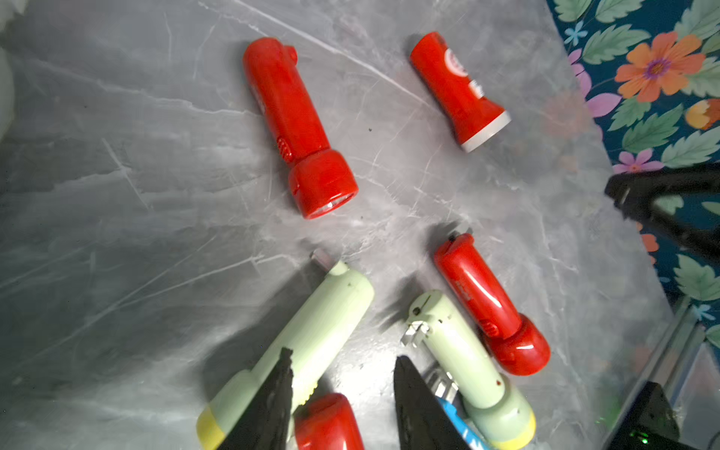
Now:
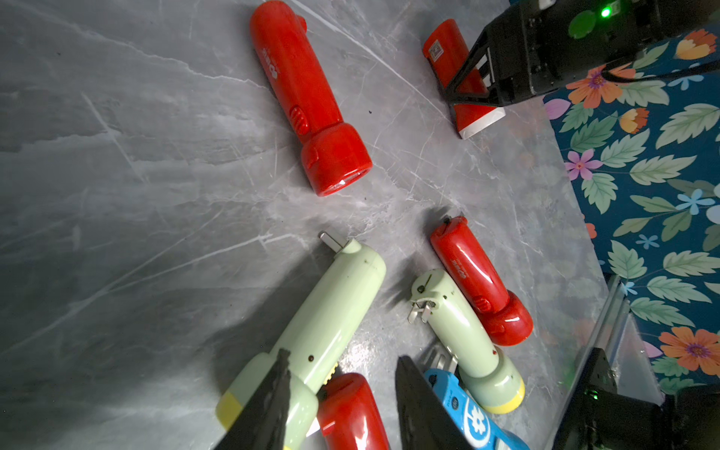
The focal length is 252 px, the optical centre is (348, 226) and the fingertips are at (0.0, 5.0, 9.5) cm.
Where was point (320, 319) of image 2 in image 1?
[298, 341]
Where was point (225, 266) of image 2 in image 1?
[218, 285]
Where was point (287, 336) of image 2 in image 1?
[269, 354]
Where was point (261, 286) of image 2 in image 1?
[251, 304]
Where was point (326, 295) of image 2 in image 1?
[309, 317]
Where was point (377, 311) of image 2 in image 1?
[370, 331]
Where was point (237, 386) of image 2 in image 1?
[220, 398]
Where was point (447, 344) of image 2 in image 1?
[447, 369]
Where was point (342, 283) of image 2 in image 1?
[325, 306]
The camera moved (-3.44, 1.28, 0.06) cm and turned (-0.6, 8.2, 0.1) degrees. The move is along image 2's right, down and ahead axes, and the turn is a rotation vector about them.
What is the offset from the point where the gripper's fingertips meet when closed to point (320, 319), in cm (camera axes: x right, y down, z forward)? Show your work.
Match in image 1: (298, 341)
Lens distortion: small
With the camera's turn undone = (298, 341) rotated by (0.6, -8.2, -0.1) degrees = (260, 342)
Shift in x = 260 − 320 = -60 px
Pixels from centre = 260 − 348 = -88 px
Depth = (focal length × move right − pixels from centre × move ahead) / shift = (252 × (-3.44) − (-88) × 0.06) / (-60) = (-866.88 − (-5.28)) / (-60) = -861.6 / (-60) = 14.4 cm
Right of the camera ≈ -1.6 cm
Down from the camera ≈ 5.0 cm
Offset = (right, down, depth) − fingertips = (-1.6, 5.0, 14.4) − (0.0, 5.0, 9.5) = (-1.6, 0.0, 4.9) cm
Is that point where the fingertips would close? no
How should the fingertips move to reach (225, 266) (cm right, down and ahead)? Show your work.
Match in image 1: (218, 285)
Lens distortion: small
With the camera's turn undone = (218, 285) rotated by (0.6, -8.2, -0.1) degrees = (169, 288)
Shift in x = 169 − 225 = -56 px
Pixels from centre = 169 − 348 = -179 px
Depth = (focal length × move right − pixels from centre × move ahead) / shift = (252 × (-3.44) − (-179) × 0.06) / (-56) = (-866.88 − (-10.74)) / (-56) = -856.14 / (-56) = 15.3 cm
Right of the camera = (x − centre x) × depth / focal length = (225 − 348) × 15.3 / 252 = -7.5 cm
Down from the camera = (y − centre y) × depth / focal length = (266 − 226) × 15.3 / 252 = 2.4 cm
Offset = (right, down, depth) − fingertips = (-7.5, 2.4, 15.3) − (0.0, 5.0, 9.5) = (-7.5, -2.6, 5.8) cm
Is that point where the fingertips would close? no
